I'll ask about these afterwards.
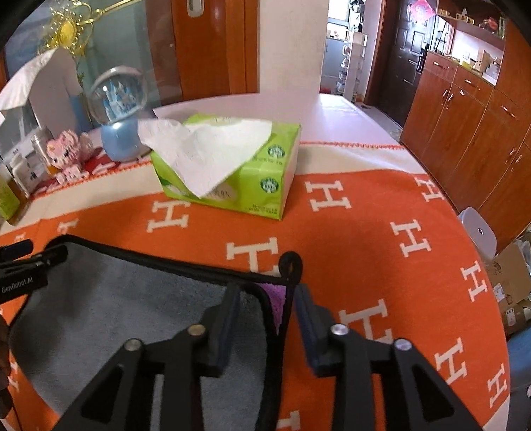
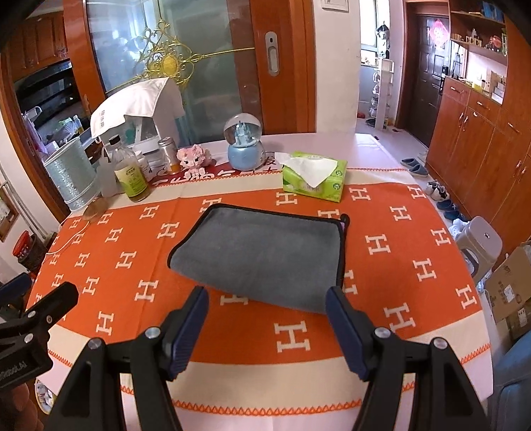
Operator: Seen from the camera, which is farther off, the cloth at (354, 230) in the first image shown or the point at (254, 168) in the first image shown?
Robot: the cloth at (354, 230) in the first image shown
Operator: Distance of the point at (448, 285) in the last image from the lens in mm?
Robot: 279 millimetres
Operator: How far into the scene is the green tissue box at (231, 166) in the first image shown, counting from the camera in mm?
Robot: 164 millimetres
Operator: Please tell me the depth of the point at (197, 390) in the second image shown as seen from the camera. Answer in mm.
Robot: 216 millimetres
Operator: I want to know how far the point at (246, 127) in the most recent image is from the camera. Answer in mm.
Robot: 524 millimetres
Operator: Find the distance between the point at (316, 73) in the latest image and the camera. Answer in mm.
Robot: 594 millimetres
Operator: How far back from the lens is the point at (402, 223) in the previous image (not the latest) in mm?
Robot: 210 millimetres
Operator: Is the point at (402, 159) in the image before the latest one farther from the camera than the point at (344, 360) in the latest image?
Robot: yes
